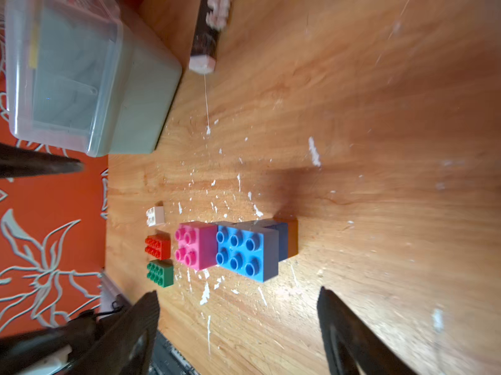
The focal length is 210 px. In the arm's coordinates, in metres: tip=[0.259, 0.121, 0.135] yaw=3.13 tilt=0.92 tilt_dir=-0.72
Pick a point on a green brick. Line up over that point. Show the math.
Green brick: pixel (159, 268)
Spot straight below the gripper: (341, 254)
Offset right in the picture ≈ -0.309 m
Offset up in the picture ≈ -0.074 m
Picture right, in the arm's axes = (cos(yaw), sin(yaw)) = (cos(3.13), sin(3.13)) = (-1.000, 0.012)
Picture up, in the arm's axes = (-sin(yaw), cos(yaw)) = (-0.012, -1.000)
Move = offset right × picture right + offset up × picture up = -0.309 × (-1.000, 0.012) + (-0.074) × (-0.012, -1.000) = (0.310, 0.070) m
Target = tip + move = (0.259, 0.121) + (0.310, 0.070) = (0.569, 0.191) m
Length of the move = √(0.310² + 0.070²) = 0.318 m
Lined up before moving (within 0.02 m)? 0.318 ≥ 0.02, so no
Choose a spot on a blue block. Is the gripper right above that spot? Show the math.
Blue block: pixel (247, 244)
Spot straight below the gripper: (341, 254)
Offset right in the picture ≈ -0.035 m
Offset up in the picture ≈ 0.015 m
Picture right, in the arm's axes = (cos(yaw), sin(yaw)) = (cos(3.13), sin(3.13)) = (-1.000, 0.012)
Picture up, in the arm's axes = (-sin(yaw), cos(yaw)) = (-0.012, -1.000)
Move = offset right × picture right + offset up × picture up = -0.035 × (-1.000, 0.012) + 0.015 × (-0.012, -1.000) = (0.035, -0.015) m
Target = tip + move = (0.259, 0.121) + (0.035, -0.015) = (0.294, 0.106) m
Length of the move = √(0.035² + (-0.015)²) = 0.038 m
Lined up (within 0.02 m)? 0.038 ≥ 0.02, so no
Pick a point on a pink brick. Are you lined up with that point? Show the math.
Pink brick: pixel (195, 233)
Spot straight below the gripper: (341, 254)
Offset right in the picture ≈ -0.076 m
Offset up in the picture ≈ 0.018 m
Picture right, in the arm's axes = (cos(yaw), sin(yaw)) = (cos(3.13), sin(3.13)) = (-1.000, 0.012)
Picture up, in the arm's axes = (-sin(yaw), cos(yaw)) = (-0.012, -1.000)
Move = offset right × picture right + offset up × picture up = -0.076 × (-1.000, 0.012) + 0.018 × (-0.012, -1.000) = (0.076, -0.019) m
Target = tip + move = (0.259, 0.121) + (0.076, -0.019) = (0.335, 0.102) m
Length of the move = √(0.076² + (-0.019)²) = 0.078 m
Lined up (within 0.02 m)? 0.078 ≥ 0.02, so no
